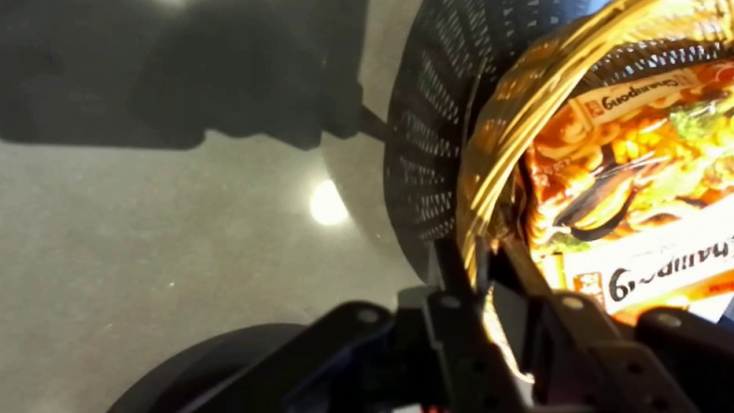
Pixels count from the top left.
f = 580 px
Give me the depth of the point at 124,405.
[a] 14 cm
[b] 5 cm
[c] 8 cm
[d] 25 cm
[d] 25 cm
Say the depth of the point at 424,247.
[a] 134 cm
[b] 283 cm
[c] 63 cm
[d] 30 cm
[d] 30 cm
Between the point at 370,12 and the point at 80,98, which is at greater depth?
[a] the point at 370,12
[b] the point at 80,98
[a] the point at 370,12
Depth estimate for the point at 223,141, please.
[a] 22 cm
[b] 46 cm
[c] 15 cm
[d] 31 cm
[a] 22 cm
From where this photo was taken, how far away is the point at 591,108?
[a] 5 cm
[b] 21 cm
[c] 13 cm
[d] 8 cm
[b] 21 cm
Depth to the point at 71,226, please.
[a] 128 cm
[b] 20 cm
[c] 69 cm
[d] 38 cm
[b] 20 cm
Measure how far the point at 71,226 and the point at 223,141 are from each other.
[a] 2 cm
[b] 6 cm
[c] 4 cm
[d] 3 cm
[b] 6 cm
how far away is the point at 370,12 from the point at 124,405
[a] 19 cm
[b] 7 cm
[c] 4 cm
[d] 12 cm
[a] 19 cm
